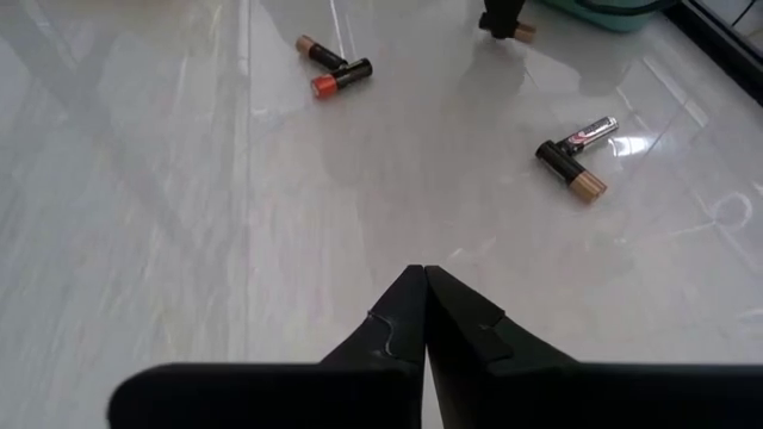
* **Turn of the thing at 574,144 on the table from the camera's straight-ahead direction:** 56 degrees
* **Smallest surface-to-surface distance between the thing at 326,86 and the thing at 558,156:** 14 centimetres
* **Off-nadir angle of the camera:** 34 degrees
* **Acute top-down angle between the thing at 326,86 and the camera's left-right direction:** 37 degrees
